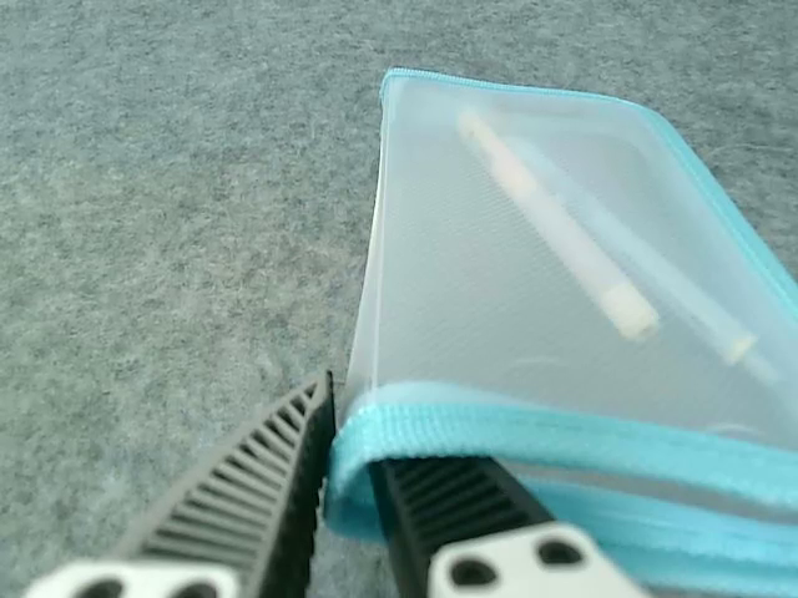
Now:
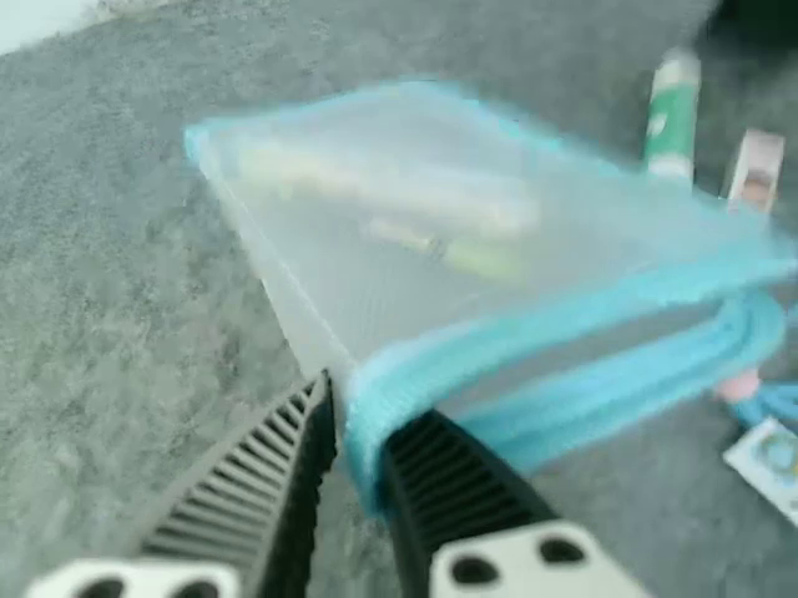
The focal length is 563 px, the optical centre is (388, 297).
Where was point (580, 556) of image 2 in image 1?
on the gripper
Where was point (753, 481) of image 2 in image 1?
out of view
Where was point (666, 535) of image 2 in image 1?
out of view
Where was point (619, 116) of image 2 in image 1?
out of view
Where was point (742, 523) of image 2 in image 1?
out of view
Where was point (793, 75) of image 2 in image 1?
out of view
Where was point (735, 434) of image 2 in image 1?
out of view
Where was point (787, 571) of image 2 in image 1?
out of view
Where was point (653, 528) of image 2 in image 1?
out of view
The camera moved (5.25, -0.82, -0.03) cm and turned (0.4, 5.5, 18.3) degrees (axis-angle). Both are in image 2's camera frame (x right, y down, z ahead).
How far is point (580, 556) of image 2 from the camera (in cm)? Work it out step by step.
Same point in image 1: it moves with the camera, so can't triangulate
Depth by eye: about 7.3 cm
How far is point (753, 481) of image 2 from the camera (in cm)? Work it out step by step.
Same point in image 1: out of view, so can't triangulate
Depth by eye: about 16.0 cm
